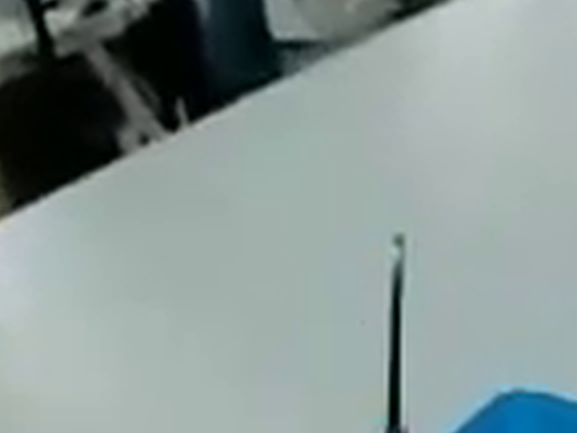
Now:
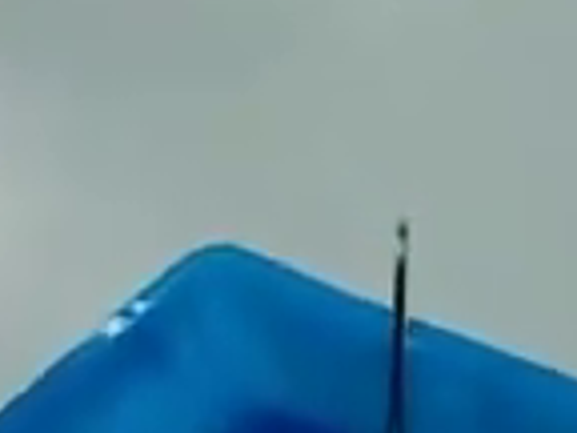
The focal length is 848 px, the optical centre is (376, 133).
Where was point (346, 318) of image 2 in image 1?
out of view
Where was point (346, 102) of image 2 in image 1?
[529, 280]
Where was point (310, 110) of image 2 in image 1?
[499, 286]
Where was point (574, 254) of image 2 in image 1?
out of view
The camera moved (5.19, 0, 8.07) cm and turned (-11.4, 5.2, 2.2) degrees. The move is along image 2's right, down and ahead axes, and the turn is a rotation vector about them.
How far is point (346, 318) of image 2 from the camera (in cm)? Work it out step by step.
In image 1: out of view, so can't triangulate
Depth by eye ≈ 16.8 cm
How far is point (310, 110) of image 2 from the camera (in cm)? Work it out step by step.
In image 1: (499, 286)
Lens distortion: small
Corrected for the turn = (499, 286) rotated by (11.4, -5.2, -2.2) degrees = (422, 112)
Parallax in x = 422 - 310 = 112 px
Pixels from centre = 422 - 376 = 46 px
Depth = (focal length × move right - pixels from centre × move ahead) / parallax = (848 × 5.19 - 46 × 8.07) / 112 = (4401.12 - 371.22) / 112 = 4029.9 / 112 = 36.0 cm
